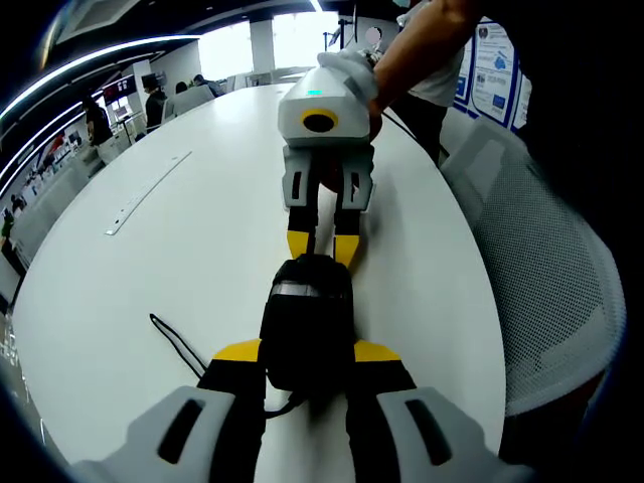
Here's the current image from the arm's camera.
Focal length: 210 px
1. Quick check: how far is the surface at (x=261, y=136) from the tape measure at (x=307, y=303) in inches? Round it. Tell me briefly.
Roughly 19 in in a straight line.
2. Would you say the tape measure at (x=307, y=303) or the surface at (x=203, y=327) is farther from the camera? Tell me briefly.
It would be the surface at (x=203, y=327).
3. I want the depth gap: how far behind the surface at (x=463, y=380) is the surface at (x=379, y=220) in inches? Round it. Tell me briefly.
Around 5 in, I think.
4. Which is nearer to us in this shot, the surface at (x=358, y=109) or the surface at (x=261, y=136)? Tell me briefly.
Going with the surface at (x=358, y=109).
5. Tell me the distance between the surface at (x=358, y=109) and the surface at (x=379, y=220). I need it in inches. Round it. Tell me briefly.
Roughly 6 in.
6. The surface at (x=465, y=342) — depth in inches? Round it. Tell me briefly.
Somewhere near 6 in.
